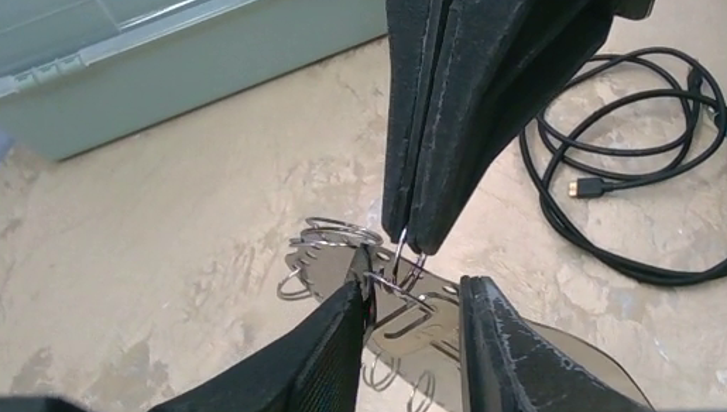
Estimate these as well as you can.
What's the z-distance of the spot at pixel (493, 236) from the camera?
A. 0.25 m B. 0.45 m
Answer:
B. 0.45 m
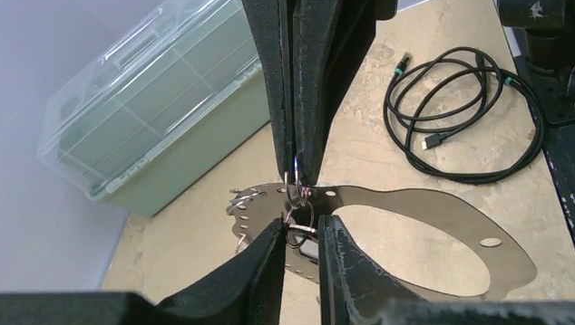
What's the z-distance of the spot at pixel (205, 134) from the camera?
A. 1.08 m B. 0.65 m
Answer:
B. 0.65 m
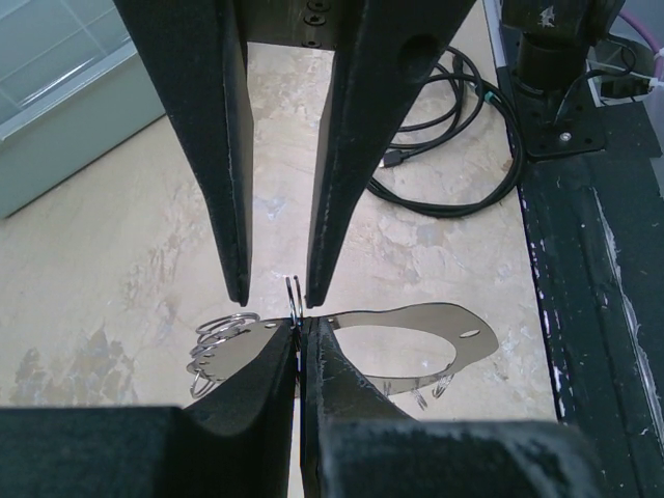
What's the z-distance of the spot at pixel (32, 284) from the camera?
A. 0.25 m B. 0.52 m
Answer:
B. 0.52 m
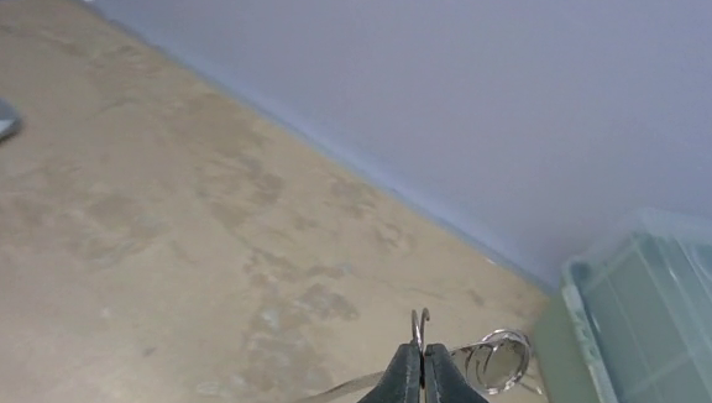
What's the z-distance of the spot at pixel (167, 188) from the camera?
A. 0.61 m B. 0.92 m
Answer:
A. 0.61 m
